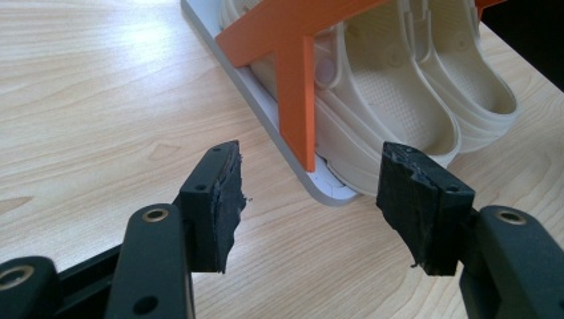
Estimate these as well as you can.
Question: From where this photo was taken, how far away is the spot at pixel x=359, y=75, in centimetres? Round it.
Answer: 23

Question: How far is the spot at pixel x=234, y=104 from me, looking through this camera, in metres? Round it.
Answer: 0.23

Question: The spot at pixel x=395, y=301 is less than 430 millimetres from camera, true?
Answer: Yep.

